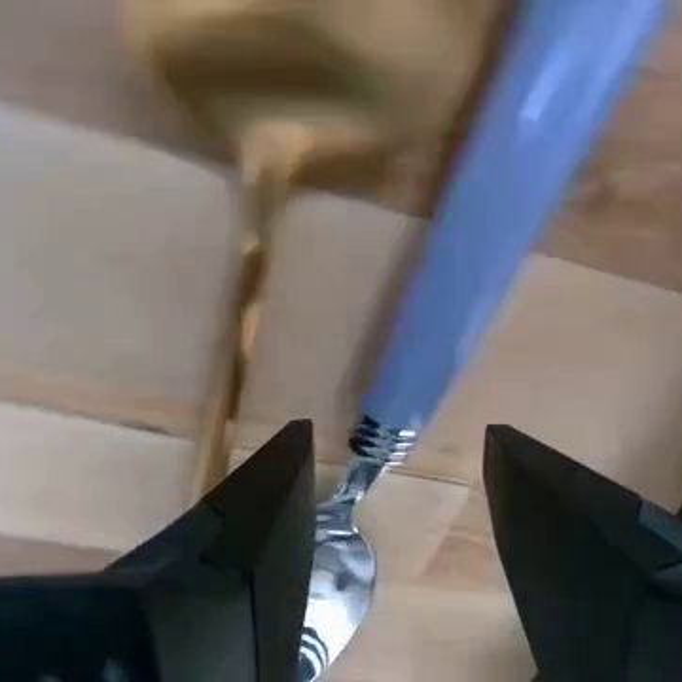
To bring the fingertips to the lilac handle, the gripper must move 2 centimeters right, 6 centimeters up and 0 centimeters back.
